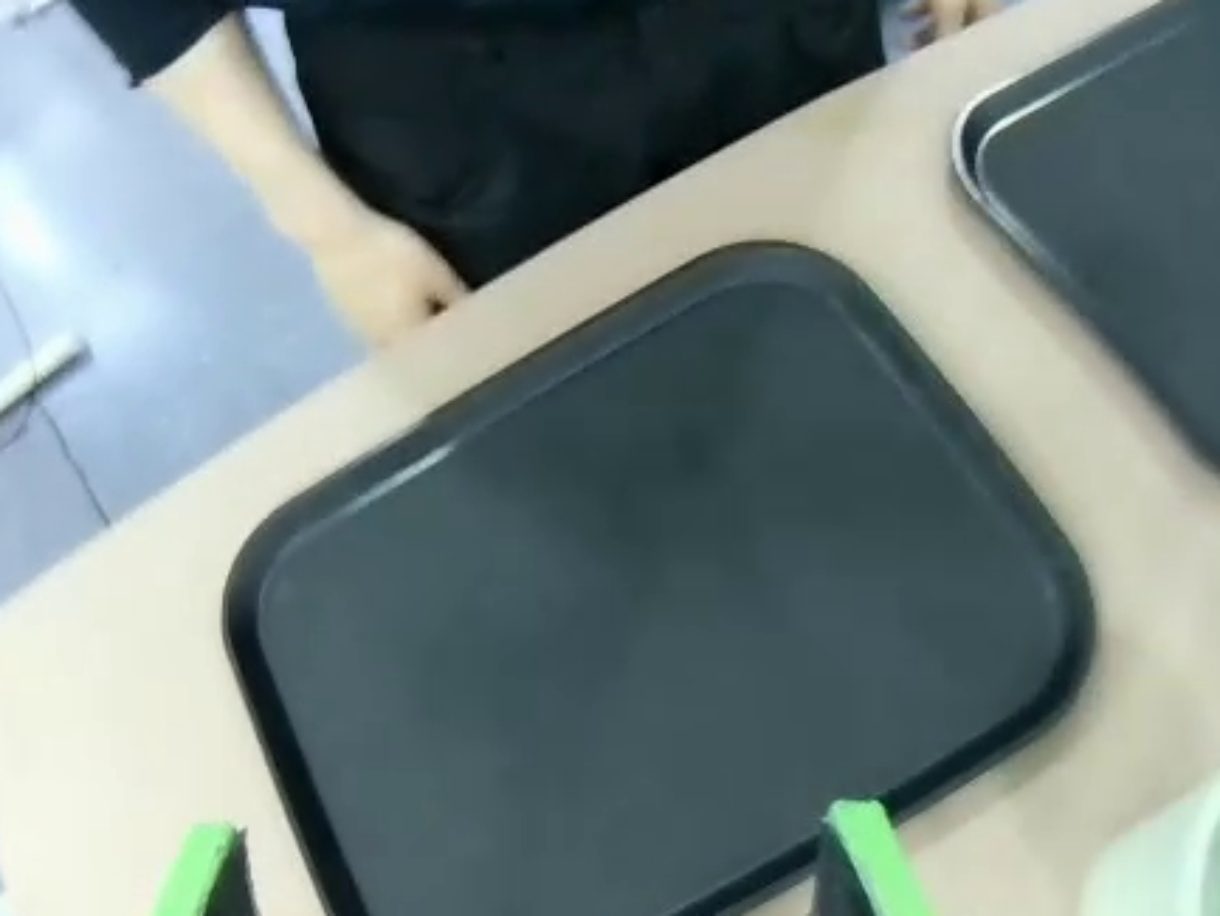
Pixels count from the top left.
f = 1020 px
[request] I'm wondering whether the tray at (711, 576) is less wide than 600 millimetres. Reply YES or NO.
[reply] YES.
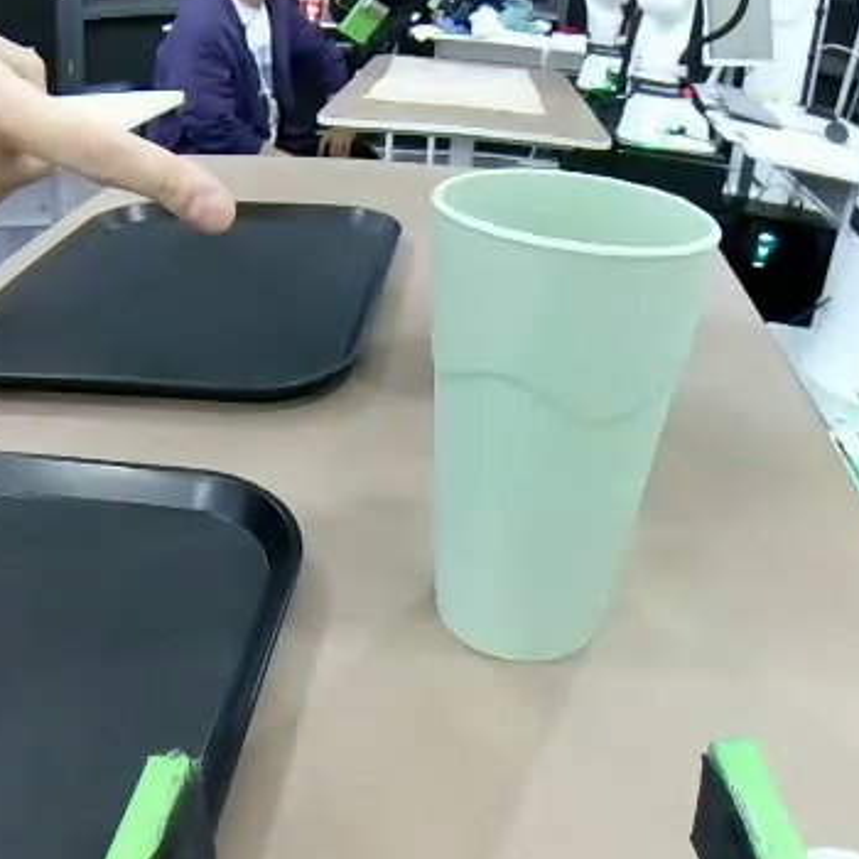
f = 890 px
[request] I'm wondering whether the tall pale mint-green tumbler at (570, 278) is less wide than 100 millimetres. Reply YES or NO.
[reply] YES.
